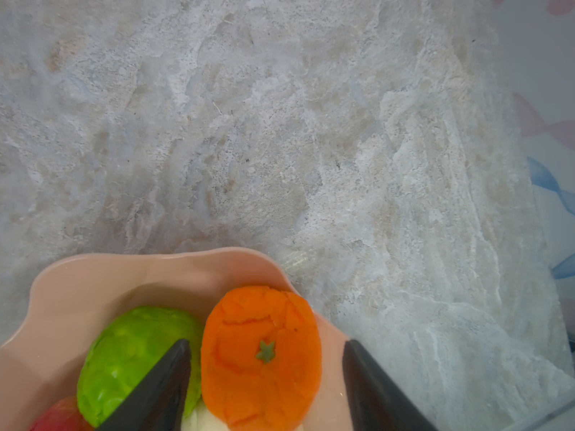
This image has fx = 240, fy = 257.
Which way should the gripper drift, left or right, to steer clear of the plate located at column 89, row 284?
Right
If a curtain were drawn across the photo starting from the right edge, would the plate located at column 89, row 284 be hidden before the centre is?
No
